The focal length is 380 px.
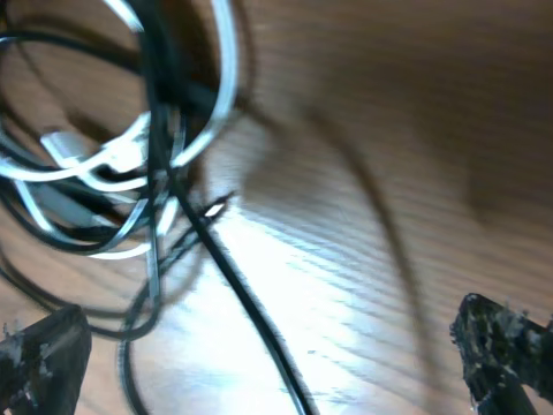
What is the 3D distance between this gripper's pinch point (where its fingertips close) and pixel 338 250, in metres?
0.055

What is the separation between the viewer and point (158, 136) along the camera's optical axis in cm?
13.7

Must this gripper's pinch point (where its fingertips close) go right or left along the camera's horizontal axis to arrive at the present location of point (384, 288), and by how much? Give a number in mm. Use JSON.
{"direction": "right", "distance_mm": 43}

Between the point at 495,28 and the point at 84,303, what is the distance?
19.8 cm

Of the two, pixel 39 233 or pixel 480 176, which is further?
pixel 39 233

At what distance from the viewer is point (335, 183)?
134 millimetres

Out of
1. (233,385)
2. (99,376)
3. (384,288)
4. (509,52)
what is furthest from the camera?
(99,376)

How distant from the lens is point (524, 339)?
0.242ft

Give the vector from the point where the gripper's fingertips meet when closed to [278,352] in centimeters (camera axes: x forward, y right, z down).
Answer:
(6.1, 0.5, 2.6)

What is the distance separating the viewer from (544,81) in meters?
0.112

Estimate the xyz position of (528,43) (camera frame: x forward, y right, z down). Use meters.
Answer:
(0.111, 0.074, -0.048)

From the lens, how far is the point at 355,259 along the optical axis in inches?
5.46

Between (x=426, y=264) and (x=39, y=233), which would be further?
(x=39, y=233)

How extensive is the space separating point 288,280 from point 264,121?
62 millimetres

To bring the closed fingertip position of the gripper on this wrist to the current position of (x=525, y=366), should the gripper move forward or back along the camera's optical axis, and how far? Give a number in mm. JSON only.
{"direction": "back", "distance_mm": 22}

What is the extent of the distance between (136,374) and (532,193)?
0.181 meters

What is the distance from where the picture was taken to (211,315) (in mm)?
160

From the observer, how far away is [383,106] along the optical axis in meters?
0.125

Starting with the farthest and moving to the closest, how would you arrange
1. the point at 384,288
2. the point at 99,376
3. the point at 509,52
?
the point at 99,376 → the point at 384,288 → the point at 509,52

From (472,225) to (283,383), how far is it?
98 millimetres

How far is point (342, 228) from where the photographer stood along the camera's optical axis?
0.137 metres

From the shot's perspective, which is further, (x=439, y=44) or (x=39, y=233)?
(x=39, y=233)

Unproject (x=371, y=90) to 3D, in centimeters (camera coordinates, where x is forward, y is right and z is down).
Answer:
(12.4, 3.1, -3.9)

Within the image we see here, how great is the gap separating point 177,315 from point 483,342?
0.121 meters

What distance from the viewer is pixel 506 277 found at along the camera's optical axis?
12.7 cm

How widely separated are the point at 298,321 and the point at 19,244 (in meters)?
0.143

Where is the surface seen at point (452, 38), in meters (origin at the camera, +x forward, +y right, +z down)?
(0.115, 0.054, -0.052)
